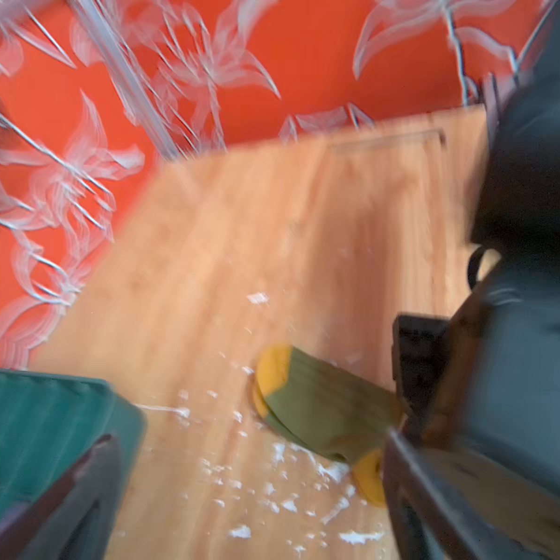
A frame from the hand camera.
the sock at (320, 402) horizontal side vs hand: Right
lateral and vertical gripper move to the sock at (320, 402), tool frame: 3 in to the right and 7 in down
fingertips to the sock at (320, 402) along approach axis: 7 in
